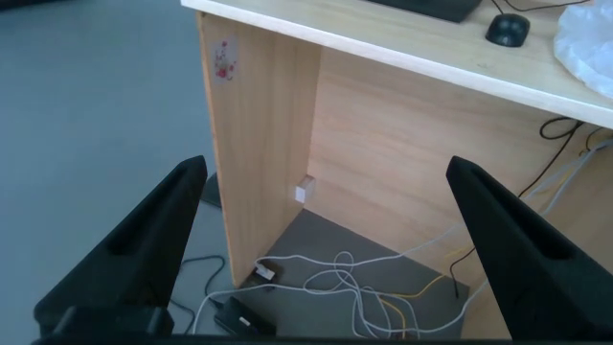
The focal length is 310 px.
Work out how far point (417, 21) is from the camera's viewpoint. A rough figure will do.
The depth is 44 centimeters.
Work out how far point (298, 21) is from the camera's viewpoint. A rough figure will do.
The depth is 38 centimeters.
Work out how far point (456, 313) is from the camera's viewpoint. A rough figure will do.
The depth is 108 centimeters.
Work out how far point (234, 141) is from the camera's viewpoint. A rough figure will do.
The depth is 73 centimeters.
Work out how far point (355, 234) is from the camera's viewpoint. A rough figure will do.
The depth is 128 centimeters.
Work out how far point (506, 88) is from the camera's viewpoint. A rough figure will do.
The depth is 35 centimeters.
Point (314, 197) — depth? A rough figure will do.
129 centimeters, roughly.
